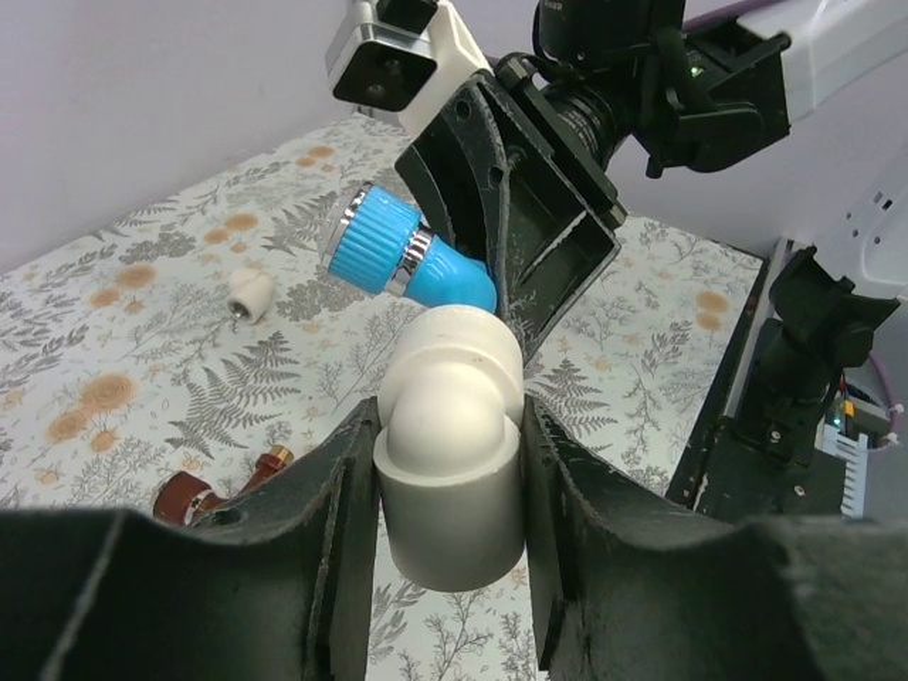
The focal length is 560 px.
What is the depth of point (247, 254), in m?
0.663
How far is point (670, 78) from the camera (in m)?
0.287
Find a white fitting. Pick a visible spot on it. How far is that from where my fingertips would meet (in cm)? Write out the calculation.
Where the fingertips would meet: pixel (454, 415), depth ~ 14.9 cm
White fitting: pixel (451, 386), depth ~ 12.3 cm
Ahead = object depth - fingertip depth = 12.3 - 14.9 = -2.6 cm
Right of the fingertips ~ 0.0 cm
Down from the fingertips ~ -1.0 cm
Total distance = sqrt(ahead**2 + right**2 + down**2) = sqrt((-2.6)**2 + 0.0**2 + (-1.0)**2) = 2.8 cm
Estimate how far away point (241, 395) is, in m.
0.514
